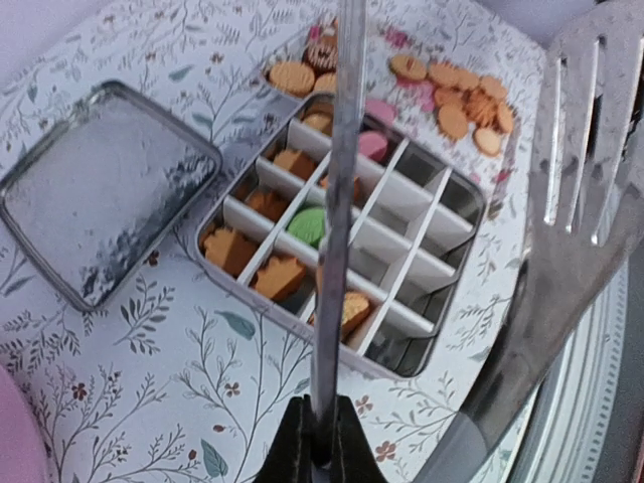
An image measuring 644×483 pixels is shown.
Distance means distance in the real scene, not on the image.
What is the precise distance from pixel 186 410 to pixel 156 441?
37 millimetres

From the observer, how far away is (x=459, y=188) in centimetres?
28.8

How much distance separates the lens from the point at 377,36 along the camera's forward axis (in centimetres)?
40.4

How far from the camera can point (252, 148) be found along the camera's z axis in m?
0.308

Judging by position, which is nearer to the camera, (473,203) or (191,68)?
(473,203)

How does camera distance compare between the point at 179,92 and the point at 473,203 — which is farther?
the point at 179,92

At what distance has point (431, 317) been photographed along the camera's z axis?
0.829 ft

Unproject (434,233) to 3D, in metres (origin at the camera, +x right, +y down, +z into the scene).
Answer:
(0.101, -0.003, 0.290)

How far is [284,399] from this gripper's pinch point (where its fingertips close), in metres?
0.165

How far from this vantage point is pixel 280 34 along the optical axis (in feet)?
1.225

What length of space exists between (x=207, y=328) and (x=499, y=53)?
0.590 meters

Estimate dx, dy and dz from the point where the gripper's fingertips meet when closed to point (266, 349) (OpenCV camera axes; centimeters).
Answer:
(-4.1, 3.4, 15.7)

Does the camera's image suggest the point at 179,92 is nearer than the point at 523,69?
Yes

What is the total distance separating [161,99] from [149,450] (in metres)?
0.324

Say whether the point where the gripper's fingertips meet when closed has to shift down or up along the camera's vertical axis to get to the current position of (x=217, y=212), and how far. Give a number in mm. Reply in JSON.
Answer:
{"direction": "up", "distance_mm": 69}

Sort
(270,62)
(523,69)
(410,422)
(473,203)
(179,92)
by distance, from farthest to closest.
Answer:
(523,69)
(270,62)
(179,92)
(473,203)
(410,422)

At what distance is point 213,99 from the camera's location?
1.053 ft

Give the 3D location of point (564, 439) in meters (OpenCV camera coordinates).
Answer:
(0.269, 0.222, 0.264)

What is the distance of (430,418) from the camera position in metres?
0.254

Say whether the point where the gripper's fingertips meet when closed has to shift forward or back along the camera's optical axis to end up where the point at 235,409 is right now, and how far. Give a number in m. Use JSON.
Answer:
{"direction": "forward", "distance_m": 0.137}

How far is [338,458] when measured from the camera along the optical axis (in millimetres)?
65

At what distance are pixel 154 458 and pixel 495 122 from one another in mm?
499

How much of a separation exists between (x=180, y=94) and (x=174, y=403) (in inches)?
11.46

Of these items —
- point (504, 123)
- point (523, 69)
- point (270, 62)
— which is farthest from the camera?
point (523, 69)

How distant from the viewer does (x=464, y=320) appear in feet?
0.954

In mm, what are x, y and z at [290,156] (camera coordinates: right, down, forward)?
(-24, -69, 287)

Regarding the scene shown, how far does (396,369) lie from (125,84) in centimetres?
38.0
